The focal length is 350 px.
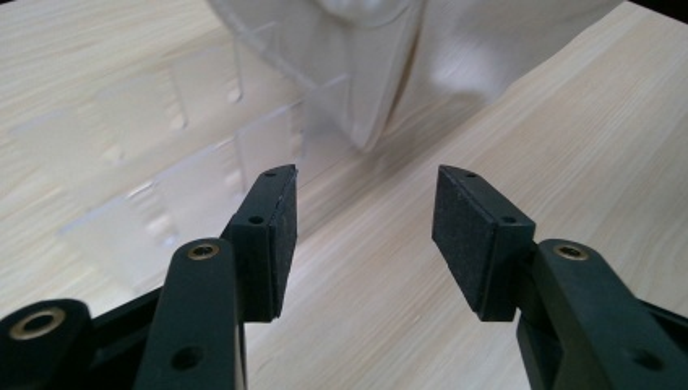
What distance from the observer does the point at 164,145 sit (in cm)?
20.9

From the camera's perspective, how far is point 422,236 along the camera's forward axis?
0.679 feet

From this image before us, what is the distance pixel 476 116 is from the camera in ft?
0.88

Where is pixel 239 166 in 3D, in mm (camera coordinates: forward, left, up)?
(169, 50, 14)

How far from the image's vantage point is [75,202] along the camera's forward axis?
0.21 metres

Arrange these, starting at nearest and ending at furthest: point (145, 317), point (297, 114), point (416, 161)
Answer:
point (145, 317) < point (297, 114) < point (416, 161)

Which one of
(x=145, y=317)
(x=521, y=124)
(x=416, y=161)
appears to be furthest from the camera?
(x=521, y=124)

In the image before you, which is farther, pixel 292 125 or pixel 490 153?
pixel 490 153

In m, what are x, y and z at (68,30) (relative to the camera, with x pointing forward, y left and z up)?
(0.309, 0.244, 0.146)

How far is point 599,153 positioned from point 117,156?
1.031ft

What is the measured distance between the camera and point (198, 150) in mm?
230

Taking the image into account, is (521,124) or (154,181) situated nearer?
(154,181)

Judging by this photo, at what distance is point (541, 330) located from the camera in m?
0.07

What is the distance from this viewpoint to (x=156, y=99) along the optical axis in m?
0.19

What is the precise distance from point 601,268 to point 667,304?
17.9cm

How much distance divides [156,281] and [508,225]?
175mm

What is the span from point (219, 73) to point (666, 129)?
323 millimetres

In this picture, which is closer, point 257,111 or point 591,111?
point 257,111

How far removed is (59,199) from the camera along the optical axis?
21.2 cm

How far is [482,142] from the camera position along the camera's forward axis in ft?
0.82

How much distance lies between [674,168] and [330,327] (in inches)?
10.27

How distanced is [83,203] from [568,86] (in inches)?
14.17

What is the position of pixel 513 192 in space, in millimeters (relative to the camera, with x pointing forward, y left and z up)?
(227, -110, 2)
